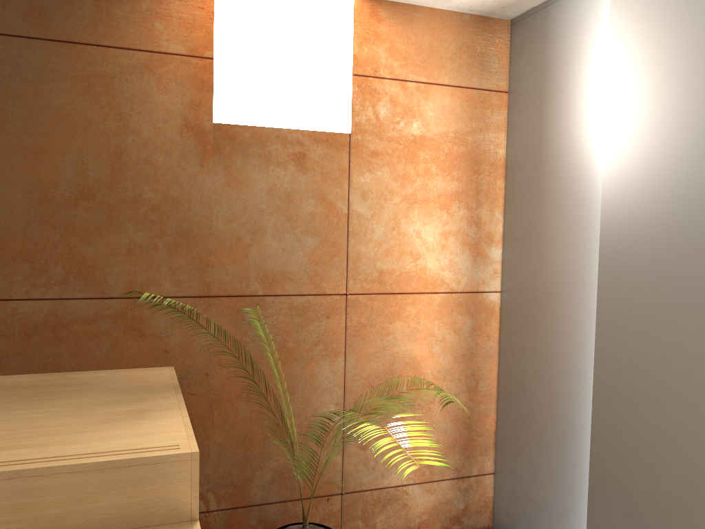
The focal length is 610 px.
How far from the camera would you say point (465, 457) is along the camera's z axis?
3005 mm

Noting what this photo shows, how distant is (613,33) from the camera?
2.13m

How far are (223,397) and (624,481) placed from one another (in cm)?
157

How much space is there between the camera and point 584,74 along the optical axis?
8.06 feet

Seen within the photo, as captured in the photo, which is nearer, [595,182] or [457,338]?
[595,182]

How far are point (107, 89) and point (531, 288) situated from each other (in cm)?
197

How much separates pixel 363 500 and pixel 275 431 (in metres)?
0.56

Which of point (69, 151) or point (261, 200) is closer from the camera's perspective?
point (69, 151)

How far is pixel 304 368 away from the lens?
2695 millimetres

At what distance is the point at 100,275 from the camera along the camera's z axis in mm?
2388

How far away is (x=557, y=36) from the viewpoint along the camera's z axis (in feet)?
8.58

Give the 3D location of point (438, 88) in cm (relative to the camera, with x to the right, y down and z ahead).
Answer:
(40, -82, 284)

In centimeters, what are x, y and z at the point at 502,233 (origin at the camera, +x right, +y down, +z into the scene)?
(74, -15, 300)

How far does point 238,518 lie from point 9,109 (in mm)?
1875

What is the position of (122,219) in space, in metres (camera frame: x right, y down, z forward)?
(-0.91, -0.18, 2.40)

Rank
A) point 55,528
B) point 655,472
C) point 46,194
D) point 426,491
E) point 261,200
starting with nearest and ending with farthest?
point 55,528
point 655,472
point 46,194
point 261,200
point 426,491

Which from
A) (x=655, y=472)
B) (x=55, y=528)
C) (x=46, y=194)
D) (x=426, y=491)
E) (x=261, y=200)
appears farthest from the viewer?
(x=426, y=491)

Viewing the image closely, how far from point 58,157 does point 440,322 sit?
1.78 m

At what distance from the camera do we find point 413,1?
107 inches

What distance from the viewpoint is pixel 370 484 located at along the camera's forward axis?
9.32 ft

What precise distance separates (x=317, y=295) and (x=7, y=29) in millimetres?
1557

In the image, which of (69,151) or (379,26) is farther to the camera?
(379,26)

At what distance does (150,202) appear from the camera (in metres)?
2.43
